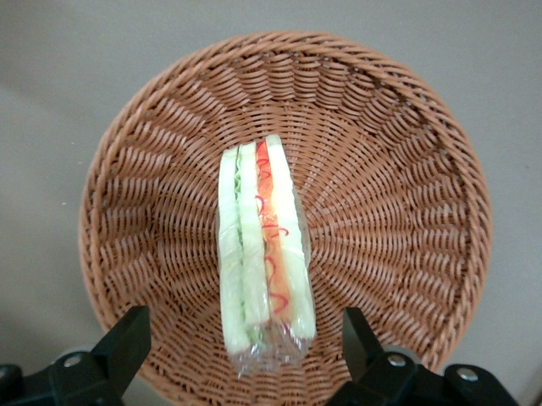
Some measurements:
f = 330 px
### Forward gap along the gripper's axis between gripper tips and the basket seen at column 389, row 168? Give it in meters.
The basket seen at column 389, row 168: 0.116 meters.

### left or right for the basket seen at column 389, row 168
It's right for the basket seen at column 389, row 168.

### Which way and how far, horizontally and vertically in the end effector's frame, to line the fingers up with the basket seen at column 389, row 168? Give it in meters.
Move 0.108 meters right and 0.066 meters up.

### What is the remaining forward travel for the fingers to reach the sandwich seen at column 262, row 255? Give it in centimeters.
Around 1.8 centimeters forward.

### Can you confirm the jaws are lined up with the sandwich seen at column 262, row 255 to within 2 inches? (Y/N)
Y

